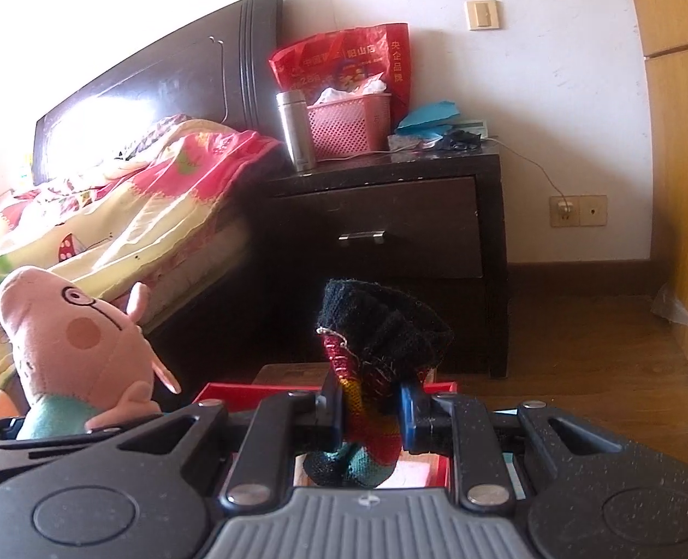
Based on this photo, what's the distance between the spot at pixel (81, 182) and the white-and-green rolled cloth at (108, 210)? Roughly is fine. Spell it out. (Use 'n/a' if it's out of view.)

n/a

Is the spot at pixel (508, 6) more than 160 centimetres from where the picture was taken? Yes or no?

No.

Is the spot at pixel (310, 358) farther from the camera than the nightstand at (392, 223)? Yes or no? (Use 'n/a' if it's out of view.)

Yes.

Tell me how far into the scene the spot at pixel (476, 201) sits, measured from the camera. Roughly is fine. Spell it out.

Sixty-eight centimetres.

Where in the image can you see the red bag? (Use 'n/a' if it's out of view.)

(349, 59)

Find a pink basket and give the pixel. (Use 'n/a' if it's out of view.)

(349, 127)

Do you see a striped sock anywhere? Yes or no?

Yes.

